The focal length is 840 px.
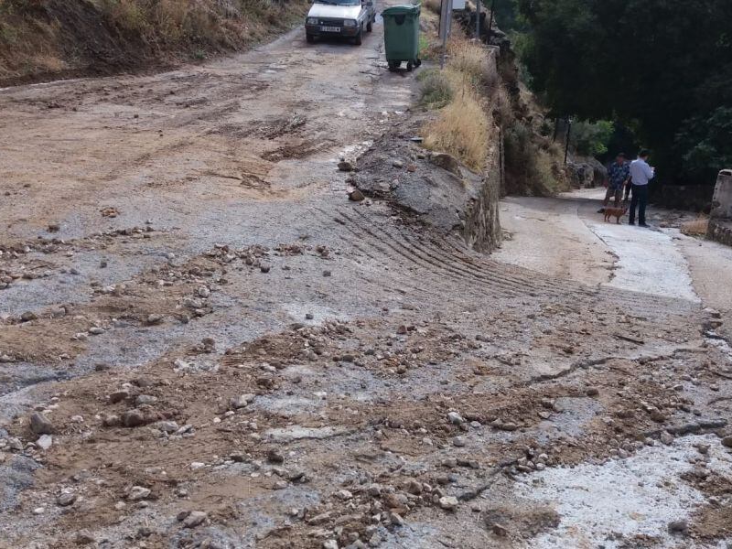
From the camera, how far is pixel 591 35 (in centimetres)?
2590

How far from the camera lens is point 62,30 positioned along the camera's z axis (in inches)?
693

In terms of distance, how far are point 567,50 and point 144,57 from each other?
48.0 ft

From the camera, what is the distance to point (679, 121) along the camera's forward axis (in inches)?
1060

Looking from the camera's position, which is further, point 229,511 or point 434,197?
point 434,197

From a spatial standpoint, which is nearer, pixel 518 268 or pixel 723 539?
pixel 723 539

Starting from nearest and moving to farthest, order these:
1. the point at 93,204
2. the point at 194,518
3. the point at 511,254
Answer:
the point at 194,518, the point at 93,204, the point at 511,254

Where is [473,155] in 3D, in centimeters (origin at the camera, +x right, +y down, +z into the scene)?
(164, -182, 1276)

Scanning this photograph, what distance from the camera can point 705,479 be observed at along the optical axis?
4594mm

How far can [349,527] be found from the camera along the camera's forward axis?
382 cm

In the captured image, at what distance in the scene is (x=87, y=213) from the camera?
8.22 metres

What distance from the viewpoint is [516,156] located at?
28.0 metres

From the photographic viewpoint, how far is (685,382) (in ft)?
19.0

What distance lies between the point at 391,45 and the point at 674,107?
454 inches

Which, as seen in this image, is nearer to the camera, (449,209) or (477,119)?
(449,209)

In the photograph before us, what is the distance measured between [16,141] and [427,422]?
826 centimetres

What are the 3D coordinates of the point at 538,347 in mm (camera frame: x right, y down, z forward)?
(1284, 542, 6228)

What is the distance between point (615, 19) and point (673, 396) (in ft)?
74.0

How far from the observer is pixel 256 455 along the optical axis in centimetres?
436

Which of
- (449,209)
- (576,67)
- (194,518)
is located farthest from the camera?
(576,67)

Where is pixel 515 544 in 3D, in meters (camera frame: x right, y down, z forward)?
(0.69, 1.25, 3.86)

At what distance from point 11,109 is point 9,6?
475cm

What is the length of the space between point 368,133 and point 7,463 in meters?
9.68
